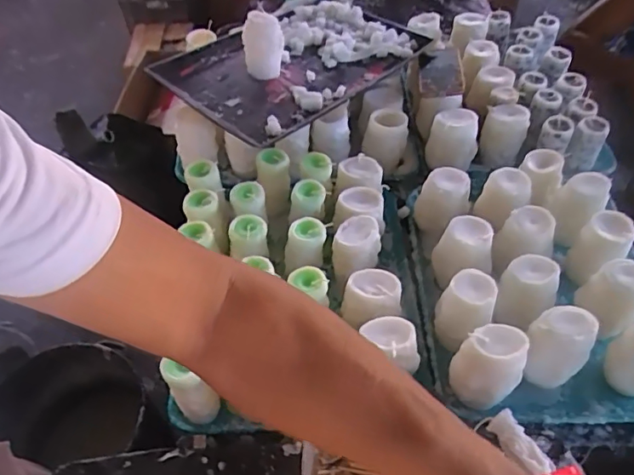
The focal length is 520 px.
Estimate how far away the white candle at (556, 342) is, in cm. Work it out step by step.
Edges: (556, 306), (556, 388)
Real span ≈ 10.7 cm
Span in the image = 388 - 306 = 82 px
Distance from the camera = focal length * real span / span in the image = 520 * 10.7 / 82 = 67.9 cm
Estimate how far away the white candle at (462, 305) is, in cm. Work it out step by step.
Edges: (458, 271), (458, 348)
Real span ≈ 10.4 cm
Span in the image = 348 - 271 = 77 px
Distance from the camera = focal length * real span / span in the image = 520 * 10.4 / 77 = 70.2 cm
